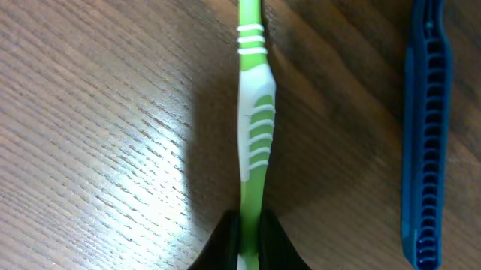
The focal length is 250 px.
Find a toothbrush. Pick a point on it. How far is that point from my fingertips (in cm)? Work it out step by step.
Where the fingertips would meet: pixel (239, 221), depth ≈ 9.5 cm
Toothbrush: pixel (256, 112), depth ≈ 8.6 cm
Forward = object depth - fingertip depth = 8.6 - 9.5 = -0.9 cm
Right of the fingertips ≈ 0.6 cm
Down from the fingertips ≈ -4.2 cm
Straight-line distance = √(forward² + right² + down²) = √((-0.9)² + 0.6² + (-4.2)²) = 4.3 cm
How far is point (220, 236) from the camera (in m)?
0.070
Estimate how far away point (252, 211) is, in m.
0.092
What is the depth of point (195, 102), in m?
0.089
